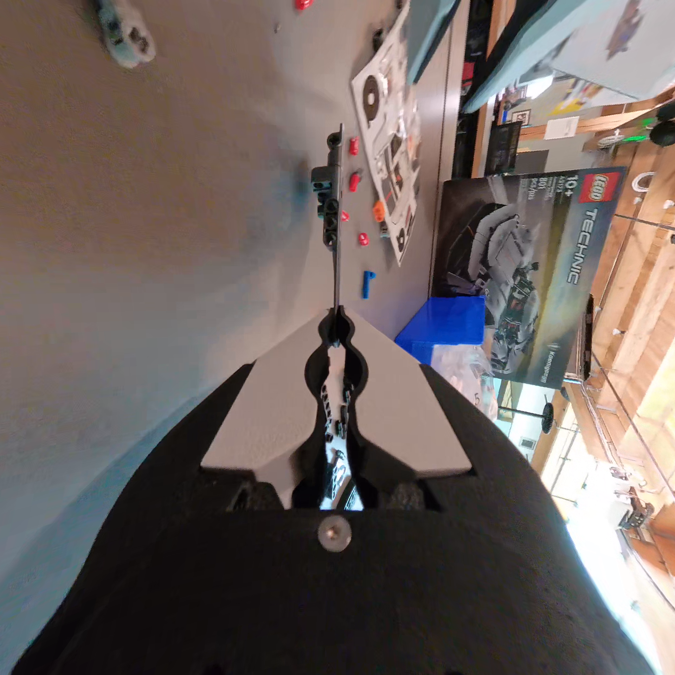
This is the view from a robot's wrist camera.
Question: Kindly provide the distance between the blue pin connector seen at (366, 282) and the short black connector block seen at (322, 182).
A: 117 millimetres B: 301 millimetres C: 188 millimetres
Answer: A: 117 millimetres

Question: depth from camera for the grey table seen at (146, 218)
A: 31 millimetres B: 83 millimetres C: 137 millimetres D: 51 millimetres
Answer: B: 83 millimetres

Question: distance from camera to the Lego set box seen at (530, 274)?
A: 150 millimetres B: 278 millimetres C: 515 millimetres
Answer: C: 515 millimetres

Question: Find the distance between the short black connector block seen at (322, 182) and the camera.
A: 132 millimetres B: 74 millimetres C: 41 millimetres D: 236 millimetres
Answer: A: 132 millimetres

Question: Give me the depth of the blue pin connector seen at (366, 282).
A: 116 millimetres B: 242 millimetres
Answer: B: 242 millimetres

